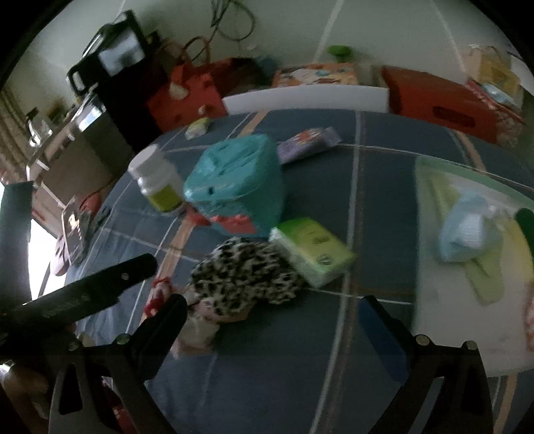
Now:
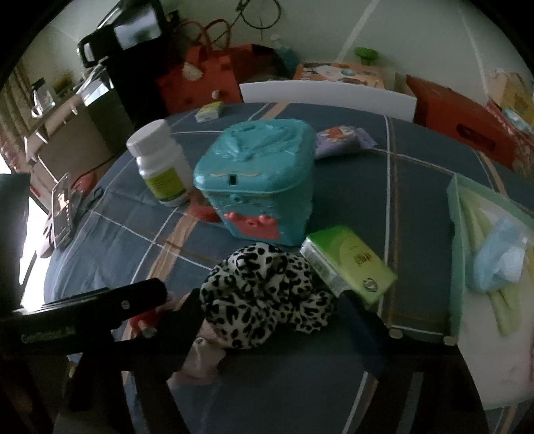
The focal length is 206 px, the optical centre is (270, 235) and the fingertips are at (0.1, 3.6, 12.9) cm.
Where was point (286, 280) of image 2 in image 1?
[256, 262]
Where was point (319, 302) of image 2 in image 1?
[285, 278]
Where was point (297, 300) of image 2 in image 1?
[269, 278]
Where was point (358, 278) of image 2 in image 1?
[314, 255]
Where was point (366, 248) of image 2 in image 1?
[324, 231]
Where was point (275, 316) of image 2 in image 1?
[249, 291]
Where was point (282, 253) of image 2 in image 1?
[250, 242]
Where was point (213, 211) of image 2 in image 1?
[202, 216]
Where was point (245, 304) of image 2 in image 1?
[222, 281]
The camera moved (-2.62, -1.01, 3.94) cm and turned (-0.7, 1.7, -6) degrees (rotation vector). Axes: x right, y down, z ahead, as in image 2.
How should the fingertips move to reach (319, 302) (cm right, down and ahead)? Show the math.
In image 1: (285, 278)
Lens distortion: too large to triangulate
Depth ≈ 12.4 cm
Right of the camera ≈ 3.2 cm
Down from the camera ≈ 4.3 cm
From the fingertips = (right, down, depth) - fingertips = (3.2, 4.3, 12.4) - (0.1, 3.6, 12.9) = (3.1, 0.7, -0.5) cm
Would the fingertips close on that exact spot? maybe
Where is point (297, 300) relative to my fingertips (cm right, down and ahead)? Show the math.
In image 1: (269, 278)
Lens distortion: small
Corrected for the turn = (269, 278) rotated by (0.7, -1.7, 6) degrees = (259, 275)
Shift in x = 259 - 297 = -38 px
Pixels from centre = 259 - 270 = -11 px
Depth = (focal length · move right - pixels from centre · move ahead) / shift = (206 · (-2.62) - (-11) · 3.94) / (-38) = (-539.72 - (-43.34)) / (-38) = -496.38 / (-38) = 13.1 cm
Right of the camera ≈ 1.8 cm
Down from the camera ≈ 4.3 cm
From the fingertips = (right, down, depth) - fingertips = (1.8, 4.3, 13.1) - (0.1, 3.6, 12.9) = (1.7, 0.7, 0.2) cm
Would the fingertips close on that exact spot? yes
